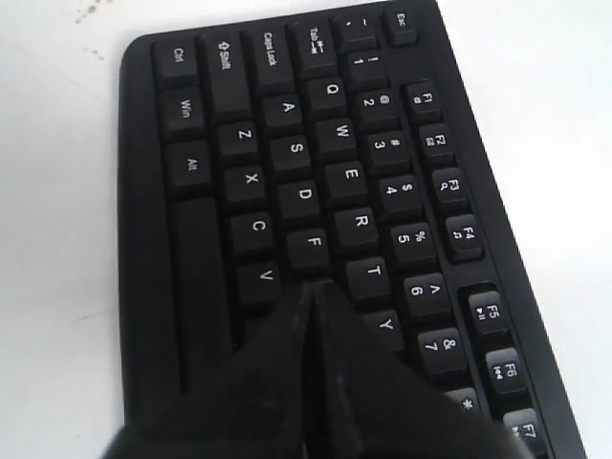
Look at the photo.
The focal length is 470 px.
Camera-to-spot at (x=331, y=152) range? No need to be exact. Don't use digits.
one hundred eighty-three millimetres
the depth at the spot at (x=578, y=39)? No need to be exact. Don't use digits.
two hundred thirty-one millimetres
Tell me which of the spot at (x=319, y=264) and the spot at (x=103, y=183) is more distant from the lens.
the spot at (x=103, y=183)
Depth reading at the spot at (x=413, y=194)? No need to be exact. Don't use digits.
one hundred seventy-eight millimetres
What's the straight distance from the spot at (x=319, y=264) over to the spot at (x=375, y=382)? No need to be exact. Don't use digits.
ninety-eight millimetres
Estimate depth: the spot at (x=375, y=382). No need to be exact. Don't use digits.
seventy-one millimetres
